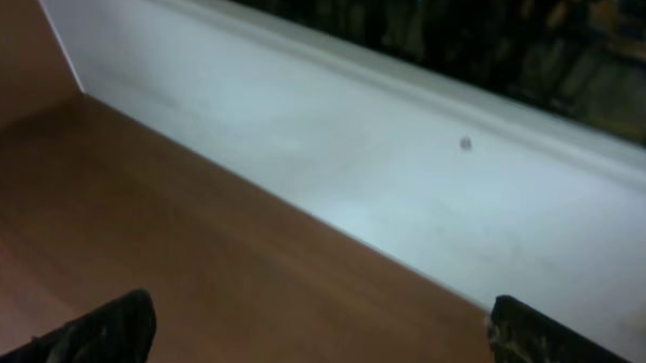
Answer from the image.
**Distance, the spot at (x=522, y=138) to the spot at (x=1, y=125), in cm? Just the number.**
118.1

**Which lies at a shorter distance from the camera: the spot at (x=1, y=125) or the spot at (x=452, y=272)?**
spot at (x=452, y=272)

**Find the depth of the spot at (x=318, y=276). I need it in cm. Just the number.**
70.2

